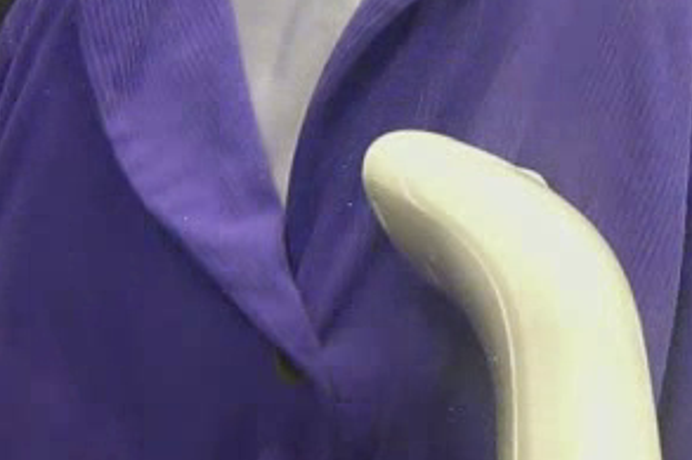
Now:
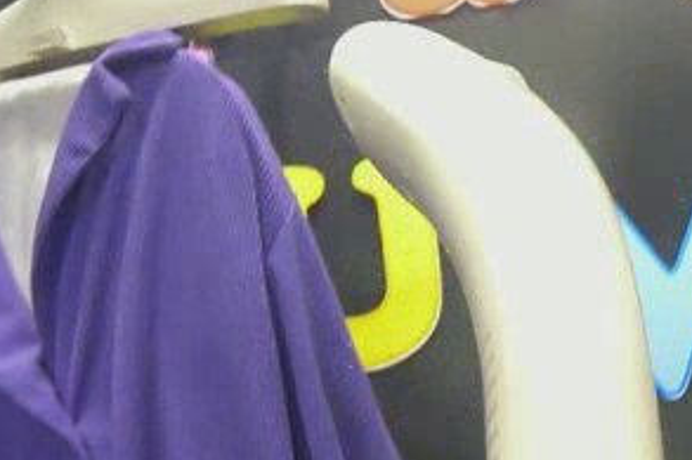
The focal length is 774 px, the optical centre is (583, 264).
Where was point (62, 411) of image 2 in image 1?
[306, 328]
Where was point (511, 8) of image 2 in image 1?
out of view
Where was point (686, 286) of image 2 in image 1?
out of view
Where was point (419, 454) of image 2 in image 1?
hidden
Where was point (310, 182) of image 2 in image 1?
hidden
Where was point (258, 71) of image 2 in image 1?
out of view
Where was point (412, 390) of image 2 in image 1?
hidden
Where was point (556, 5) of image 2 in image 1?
out of view
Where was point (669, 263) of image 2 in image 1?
out of view
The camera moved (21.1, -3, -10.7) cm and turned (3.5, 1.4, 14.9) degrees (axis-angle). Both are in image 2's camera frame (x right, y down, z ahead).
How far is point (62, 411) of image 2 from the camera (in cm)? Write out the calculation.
Match in image 1: (306, 328)
Lens distortion: too large to triangulate
Estimated depth ~ 37.4 cm
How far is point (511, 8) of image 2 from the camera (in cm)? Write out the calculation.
Match in image 1: out of view, so can't triangulate
Estimated depth ~ 100.0 cm
